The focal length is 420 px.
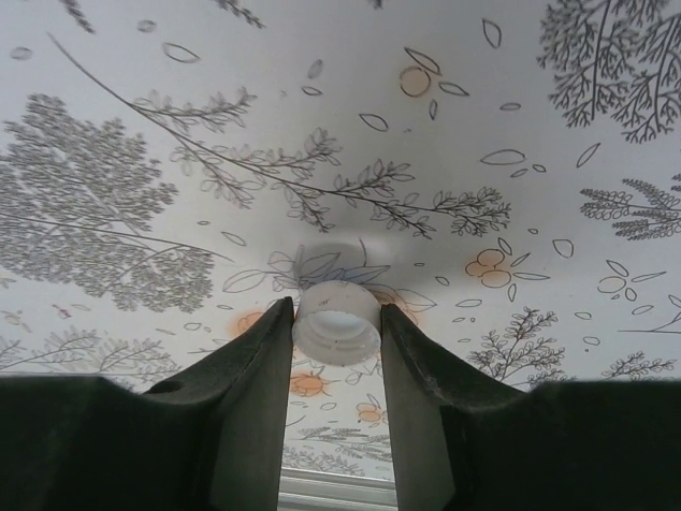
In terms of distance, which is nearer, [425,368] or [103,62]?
[425,368]

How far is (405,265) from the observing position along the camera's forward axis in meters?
0.142

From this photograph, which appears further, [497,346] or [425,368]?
[497,346]

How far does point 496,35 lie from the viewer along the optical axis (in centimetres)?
9.4

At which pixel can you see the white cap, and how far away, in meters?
(336, 330), 0.146 meters

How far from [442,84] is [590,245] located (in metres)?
0.070

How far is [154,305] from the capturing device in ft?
0.568

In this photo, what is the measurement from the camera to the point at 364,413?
8.29 inches

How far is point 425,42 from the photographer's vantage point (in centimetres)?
9.7

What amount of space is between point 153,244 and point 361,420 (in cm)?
13.5

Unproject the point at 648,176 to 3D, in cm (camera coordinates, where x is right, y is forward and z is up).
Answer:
(8.2, 11.1, 2.1)

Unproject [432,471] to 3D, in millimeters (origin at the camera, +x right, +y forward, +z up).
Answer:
(14, 65, -33)

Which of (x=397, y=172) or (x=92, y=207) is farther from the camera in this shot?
(x=92, y=207)

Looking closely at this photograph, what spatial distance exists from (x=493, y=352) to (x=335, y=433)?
4.13 inches

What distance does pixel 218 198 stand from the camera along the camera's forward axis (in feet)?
0.437

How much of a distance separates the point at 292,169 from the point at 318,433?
0.533ft

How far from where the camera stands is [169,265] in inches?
6.16

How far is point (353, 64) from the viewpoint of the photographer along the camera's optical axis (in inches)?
4.01
